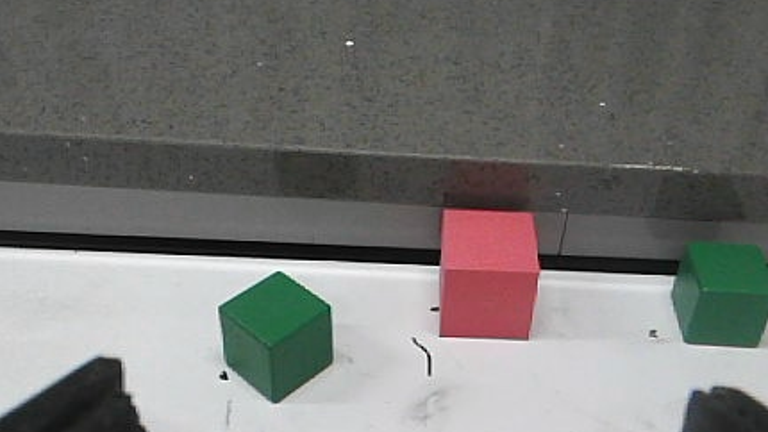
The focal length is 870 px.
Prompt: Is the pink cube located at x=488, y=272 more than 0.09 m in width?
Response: Nope

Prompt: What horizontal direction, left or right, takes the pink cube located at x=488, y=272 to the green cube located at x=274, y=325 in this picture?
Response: Left

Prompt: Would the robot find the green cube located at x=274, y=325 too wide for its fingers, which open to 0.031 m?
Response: Yep

